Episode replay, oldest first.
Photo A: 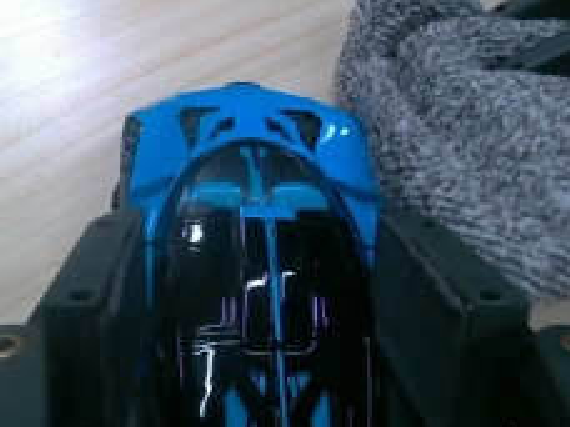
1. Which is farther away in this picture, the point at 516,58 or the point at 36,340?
point at 516,58
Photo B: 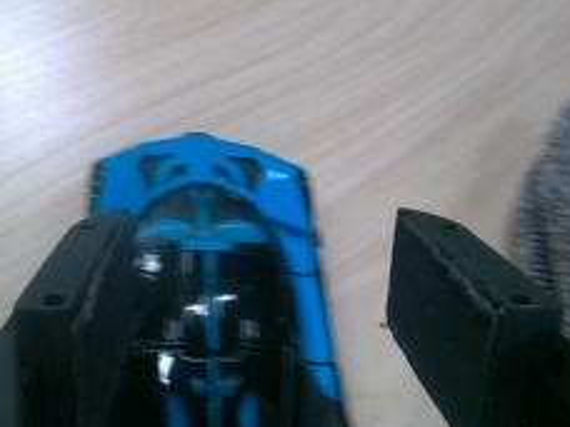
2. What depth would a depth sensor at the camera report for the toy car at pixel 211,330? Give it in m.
0.117
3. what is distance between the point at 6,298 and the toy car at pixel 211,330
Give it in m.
0.072
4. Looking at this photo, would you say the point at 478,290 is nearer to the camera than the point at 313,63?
yes
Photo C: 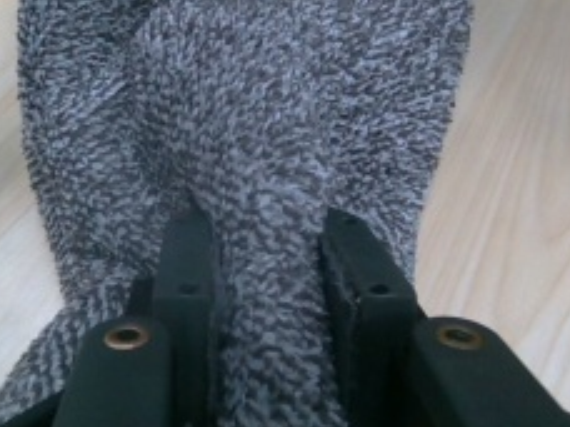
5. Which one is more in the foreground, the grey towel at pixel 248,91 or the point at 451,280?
grey towel at pixel 248,91
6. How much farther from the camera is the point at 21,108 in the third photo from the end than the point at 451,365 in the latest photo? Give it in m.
0.099
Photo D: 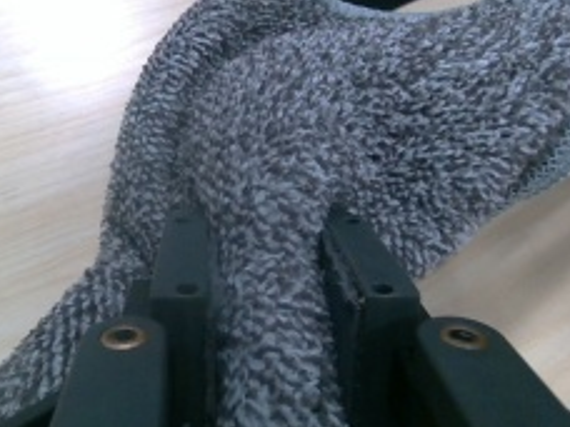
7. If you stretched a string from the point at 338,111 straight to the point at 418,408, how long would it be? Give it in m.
0.058
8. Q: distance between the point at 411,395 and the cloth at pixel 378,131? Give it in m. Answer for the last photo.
0.052
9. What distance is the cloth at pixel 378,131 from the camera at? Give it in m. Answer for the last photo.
0.108
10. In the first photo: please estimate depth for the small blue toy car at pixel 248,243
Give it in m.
0.092
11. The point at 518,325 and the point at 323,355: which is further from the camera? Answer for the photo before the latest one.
point at 518,325
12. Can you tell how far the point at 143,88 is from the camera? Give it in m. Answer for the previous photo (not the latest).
0.104
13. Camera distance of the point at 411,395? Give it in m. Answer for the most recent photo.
0.074
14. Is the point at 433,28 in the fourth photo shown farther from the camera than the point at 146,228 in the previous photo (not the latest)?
yes
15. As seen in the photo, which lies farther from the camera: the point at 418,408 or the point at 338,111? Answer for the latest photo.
point at 338,111
